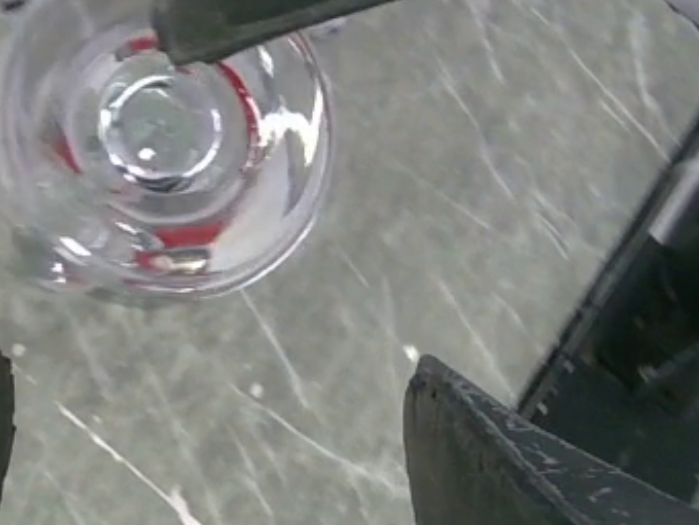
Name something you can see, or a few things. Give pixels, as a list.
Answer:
- wine glass (163, 153)

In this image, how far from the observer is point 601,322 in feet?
2.078

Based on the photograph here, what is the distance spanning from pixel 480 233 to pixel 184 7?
0.489 metres

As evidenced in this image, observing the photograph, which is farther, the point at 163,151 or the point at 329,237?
the point at 329,237

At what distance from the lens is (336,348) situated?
0.565m

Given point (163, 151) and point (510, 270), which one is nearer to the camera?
point (163, 151)

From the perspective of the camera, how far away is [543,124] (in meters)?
0.700

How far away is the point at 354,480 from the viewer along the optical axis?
1.749ft

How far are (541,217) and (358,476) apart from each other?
0.798 feet

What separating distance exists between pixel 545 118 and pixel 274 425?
33.2 centimetres

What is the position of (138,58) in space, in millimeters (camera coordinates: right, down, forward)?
(-41, -39, 167)

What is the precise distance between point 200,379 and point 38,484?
4.38 inches

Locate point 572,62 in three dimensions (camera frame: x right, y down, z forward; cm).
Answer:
(17.6, -16.0, 73.8)

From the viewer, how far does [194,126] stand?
167mm

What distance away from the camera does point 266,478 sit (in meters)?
0.516

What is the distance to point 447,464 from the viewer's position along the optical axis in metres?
0.120

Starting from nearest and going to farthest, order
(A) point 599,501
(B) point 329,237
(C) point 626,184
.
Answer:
(A) point 599,501, (B) point 329,237, (C) point 626,184

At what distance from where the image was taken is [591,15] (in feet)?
2.521
